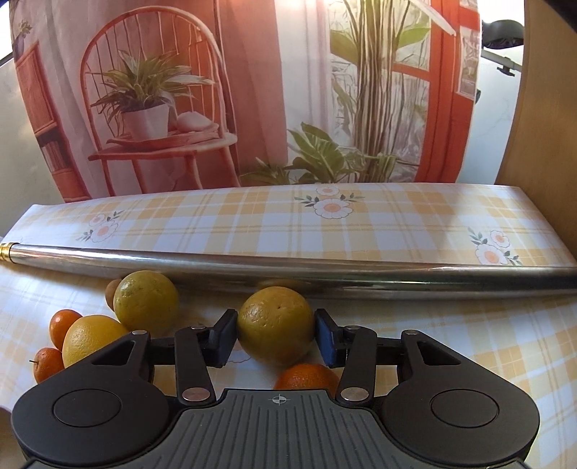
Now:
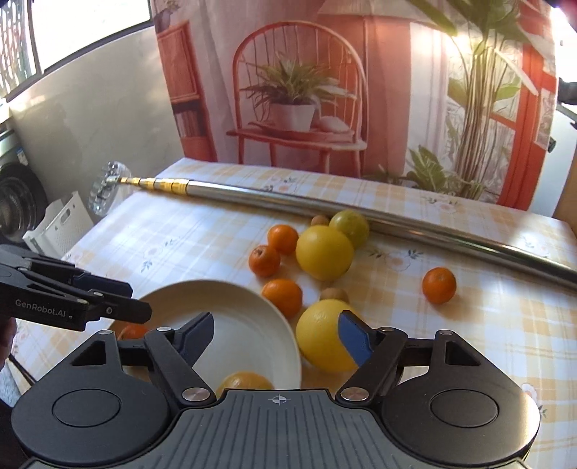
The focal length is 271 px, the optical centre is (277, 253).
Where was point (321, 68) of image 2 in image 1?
[168, 56]
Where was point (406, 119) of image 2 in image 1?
[280, 93]
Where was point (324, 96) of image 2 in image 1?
[175, 90]
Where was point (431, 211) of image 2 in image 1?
[307, 222]
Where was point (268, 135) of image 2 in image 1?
[128, 150]
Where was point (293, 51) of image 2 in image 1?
[136, 45]
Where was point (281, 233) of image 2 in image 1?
[59, 328]
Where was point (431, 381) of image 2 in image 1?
on the gripper
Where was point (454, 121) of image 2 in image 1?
[344, 84]
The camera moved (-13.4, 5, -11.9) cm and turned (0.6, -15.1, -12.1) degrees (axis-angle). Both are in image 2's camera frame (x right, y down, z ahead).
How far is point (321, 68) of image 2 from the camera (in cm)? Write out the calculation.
Match in image 1: (168, 56)
Lens distortion: too large to triangulate
Depth ~ 56.9 cm
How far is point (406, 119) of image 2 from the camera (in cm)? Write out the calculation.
Match in image 1: (280, 93)
Lens distortion: too large to triangulate
Depth ~ 55.7 cm
